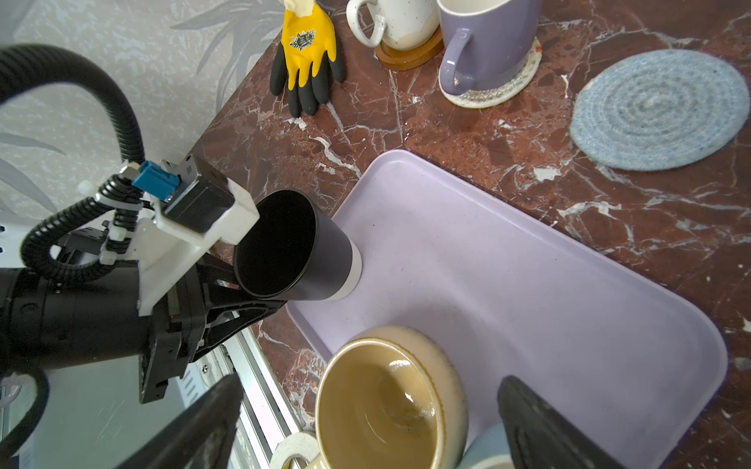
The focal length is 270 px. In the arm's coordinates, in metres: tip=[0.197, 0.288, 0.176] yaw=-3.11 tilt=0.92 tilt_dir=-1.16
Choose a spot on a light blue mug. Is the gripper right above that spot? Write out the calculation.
Light blue mug: pixel (489, 453)
Where the gripper would land: (417, 370)
Gap right in the image ≈ 0.035 m
Gap up in the image ≈ -0.032 m
Image right, in the arm's axes = (cos(yaw), sin(yaw)) = (cos(-3.11), sin(-3.11)) = (-1.000, -0.032)
Image up, in the arm's axes = (-sin(yaw), cos(yaw)) = (0.032, -1.000)
Move = gap right × image right + gap up × image up = 0.035 × (-1.000, -0.032) + (-0.032) × (0.032, -1.000) = (-0.036, 0.031) m
New position = tip + move = (0.197, 0.288) + (-0.036, 0.031) = (0.161, 0.319) m
Length of the move = √((-0.036)² + 0.031²) = 0.048 m
Lined up (within 0.02 m)? 0.048 ≥ 0.02, so no
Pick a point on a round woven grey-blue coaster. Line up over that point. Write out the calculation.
Round woven grey-blue coaster: pixel (663, 108)
Where the gripper would land: (417, 370)
Gap right in the image ≈ 0.196 m
Gap up in the image ≈ 0.182 m
Image right, in the arm's axes = (cos(yaw), sin(yaw)) = (cos(-3.11), sin(-3.11)) = (-1.000, -0.032)
Image up, in the arm's axes = (-sin(yaw), cos(yaw)) = (0.032, -1.000)
Move = gap right × image right + gap up × image up = 0.196 × (-1.000, -0.032) + 0.182 × (0.032, -1.000) = (-0.190, -0.188) m
New position = tip + move = (0.197, 0.288) + (-0.190, -0.188) = (0.007, 0.100) m
Length of the move = √((-0.190)² + (-0.188)²) = 0.267 m
Lined up to begin with (within 0.02 m)? 0.267 ≥ 0.02, so no
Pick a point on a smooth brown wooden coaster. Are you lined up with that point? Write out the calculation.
Smooth brown wooden coaster: pixel (397, 59)
Where the gripper would land: (417, 370)
Gap right in the image ≈ -0.020 m
Gap up in the image ≈ 0.344 m
Image right, in the arm's axes = (cos(yaw), sin(yaw)) = (cos(-3.11), sin(-3.11)) = (-1.000, -0.032)
Image up, in the arm's axes = (-sin(yaw), cos(yaw)) = (0.032, -1.000)
Move = gap right × image right + gap up × image up = -0.020 × (-1.000, -0.032) + 0.344 × (0.032, -1.000) = (0.031, -0.343) m
New position = tip + move = (0.197, 0.288) + (0.031, -0.343) = (0.228, -0.055) m
Length of the move = √(0.031² + (-0.343)²) = 0.344 m
Lined up (within 0.02 m)? 0.344 ≥ 0.02, so no
